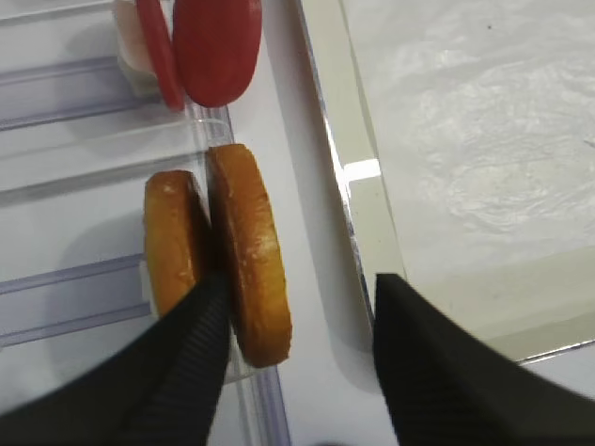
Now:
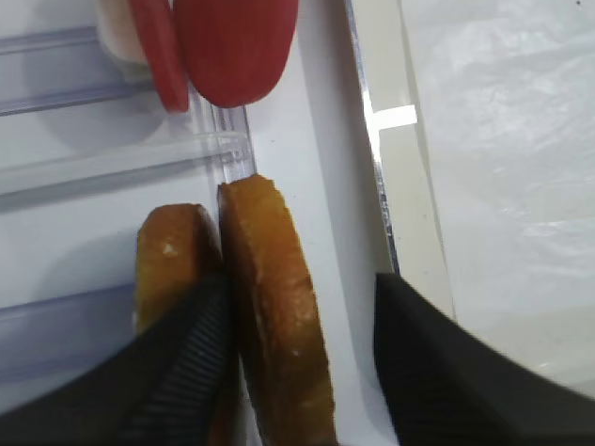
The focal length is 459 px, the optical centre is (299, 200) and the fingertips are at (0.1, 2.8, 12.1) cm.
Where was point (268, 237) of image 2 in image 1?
[239, 170]
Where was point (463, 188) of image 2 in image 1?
[407, 171]
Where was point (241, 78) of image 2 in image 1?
[221, 82]
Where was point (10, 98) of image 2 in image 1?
[43, 111]
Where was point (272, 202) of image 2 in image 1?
[242, 152]
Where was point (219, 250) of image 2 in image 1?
[207, 212]
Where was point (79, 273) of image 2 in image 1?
[92, 248]
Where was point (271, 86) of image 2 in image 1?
[244, 87]
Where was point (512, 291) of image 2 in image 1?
[452, 254]
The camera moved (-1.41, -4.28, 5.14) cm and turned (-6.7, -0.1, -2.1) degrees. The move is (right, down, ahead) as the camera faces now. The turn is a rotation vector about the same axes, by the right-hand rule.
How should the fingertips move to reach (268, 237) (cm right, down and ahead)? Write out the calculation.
Match in image 1: (239, 170)
Lens distortion: small
Corrected for the turn = (239, 170) rotated by (6.7, 0.1, 2.1) degrees = (241, 113)
Shift in y = 113 - 237 = -124 px
Pixels from centre = 113 - 200 = -87 px
Depth = (focal length * move down - pixels from centre * move ahead) / shift = (459 * (-4.28) - (-87) * 5.14) / (-124) = (-1964.52 - (-447.18)) / (-124) = -1517.34 / (-124) = 12.2 cm
Right of the camera = (x - centre x) * depth / focal length = (268 - 299) * 12.2 / 459 = -0.8 cm
Down from the camera = (y - centre y) * depth / focal length = (237 - 200) * 12.2 / 459 = 1.0 cm
Offset = (right, down, depth) - fingertips = (-0.8, 1.0, 12.2) - (0.1, 2.8, 12.1) = (-0.9, -1.8, 0.1) cm
If I closed now, would that point be between the fingertips? maybe
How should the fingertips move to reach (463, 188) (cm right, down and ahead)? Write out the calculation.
Match in image 1: (407, 171)
Lens distortion: small
Corrected for the turn = (407, 171) rotated by (6.7, 0.1, 2.1) degrees = (411, 121)
Shift in y = 121 - 188 = -67 px
Pixels from centre = 121 - 200 = -79 px
Depth = (focal length * move down - pixels from centre * move ahead) / shift = (459 * (-4.28) - (-79) * 5.14) / (-67) = (-1964.52 - (-406.06)) / (-67) = -1558.46 / (-67) = 23.3 cm
Right of the camera = (x - centre x) * depth / focal length = (463 - 299) * 23.3 / 459 = 8.3 cm
Down from the camera = (y - centre y) * depth / focal length = (188 - 200) * 23.3 / 459 = -0.6 cm
Offset = (right, down, depth) - fingertips = (8.3, -0.6, 23.3) - (0.1, 2.8, 12.1) = (8.2, -3.4, 11.2) cm
If I closed now, would that point be between the fingertips? no
